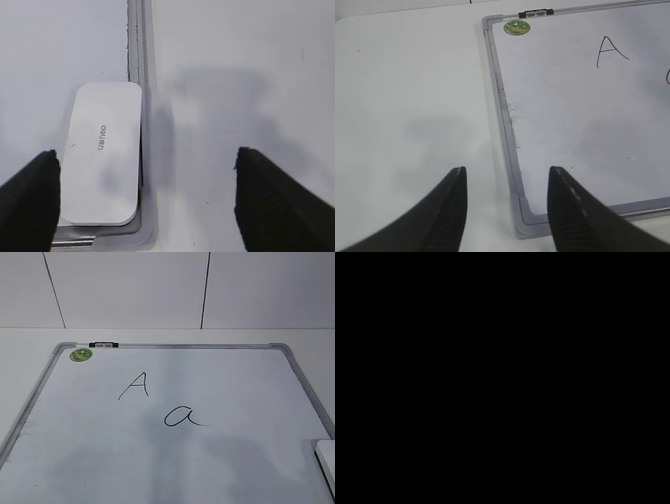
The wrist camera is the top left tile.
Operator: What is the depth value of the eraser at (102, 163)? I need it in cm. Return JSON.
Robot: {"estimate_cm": 28.0}
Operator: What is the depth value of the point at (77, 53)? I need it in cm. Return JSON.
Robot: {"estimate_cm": 38.9}
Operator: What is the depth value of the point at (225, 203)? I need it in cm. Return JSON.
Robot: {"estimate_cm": 31.3}
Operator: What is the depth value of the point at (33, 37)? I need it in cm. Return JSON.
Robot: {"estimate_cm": 40.2}
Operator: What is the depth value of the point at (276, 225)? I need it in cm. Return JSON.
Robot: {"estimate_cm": 9.3}
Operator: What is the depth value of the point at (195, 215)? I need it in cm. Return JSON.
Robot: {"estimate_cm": 30.7}
